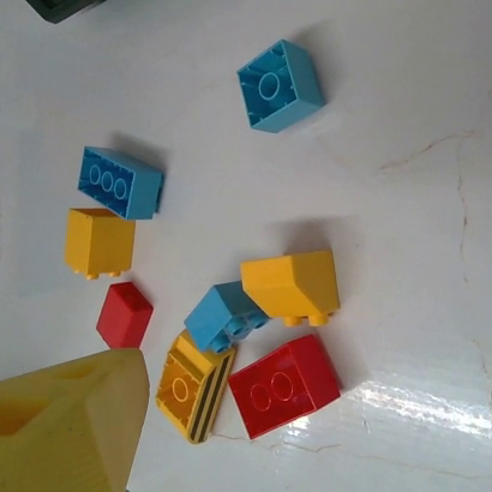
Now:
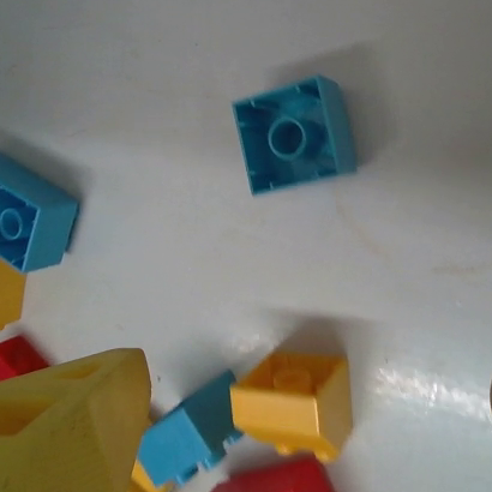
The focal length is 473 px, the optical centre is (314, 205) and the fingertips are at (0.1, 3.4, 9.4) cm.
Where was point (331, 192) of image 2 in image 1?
[312, 128]
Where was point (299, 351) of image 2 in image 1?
[298, 250]
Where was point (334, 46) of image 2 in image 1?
[304, 27]
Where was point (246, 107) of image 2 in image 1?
[245, 72]
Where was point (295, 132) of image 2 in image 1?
[273, 81]
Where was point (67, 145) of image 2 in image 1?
[157, 137]
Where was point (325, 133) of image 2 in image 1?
[289, 76]
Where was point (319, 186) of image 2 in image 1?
[303, 124]
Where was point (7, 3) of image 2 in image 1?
[125, 53]
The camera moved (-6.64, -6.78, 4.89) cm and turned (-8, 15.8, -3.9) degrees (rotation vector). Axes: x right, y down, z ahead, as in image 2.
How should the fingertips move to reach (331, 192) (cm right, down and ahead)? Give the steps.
In image 1: (312, 128)
Lens distortion: small
Without the rotation = (312, 128) rotated by (8, -15.8, 3.9) degrees = (184, 49)
Parallax in x = 184 − 331 = -147 px
Pixels from centre = 184 − 314 = -130 px
Depth = (focal length × move right − pixels from centre × move ahead) / parallax = (473 × (-6.64) − (-130) × 4.89) / (-147) = (-3140.72 − (-635.7)) / (-147) = -2505.02 / (-147) = 17.0 cm
Right of the camera = (x − centre x) × depth / focal length = (331 − 314) × 17.0 / 473 = 0.6 cm
Down from the camera = (y − centre y) × depth / focal length = (192 − 205) × 17.0 / 473 = -0.5 cm
From the fingertips = (right, down, depth) − fingertips = (0.6, -0.5, 17.0) − (0.1, 3.4, 9.4) = (0.5, -3.9, 7.6) cm
Between the fingers? no
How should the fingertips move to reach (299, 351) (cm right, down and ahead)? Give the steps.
In image 1: (298, 250)
Lens distortion: small
Without the rotation = (298, 250) rotated by (8, -15.8, 3.9) degrees = (162, 178)
Parallax in y = 178 − 351 = -173 px
Pixels from centre = 178 − 205 = -27 px
Depth = (focal length × move down − pixels from centre × move ahead) / parallax = (473 × (-6.78) − (-27) × 4.89) / (-173) = (-3206.94 − (-132.03)) / (-173) = -3074.91 / (-173) = 17.8 cm
Right of the camera = (x − centre x) × depth / focal length = (299 − 314) × 17.8 / 473 = -0.6 cm
Down from the camera = (y − centre y) × depth / focal length = (351 − 205) × 17.8 / 473 = 5.5 cm
From the fingertips = (right, down, depth) − fingertips = (-0.6, 5.5, 17.8) − (0.1, 3.4, 9.4) = (-0.7, 2.1, 8.4) cm
Between the fingers? no
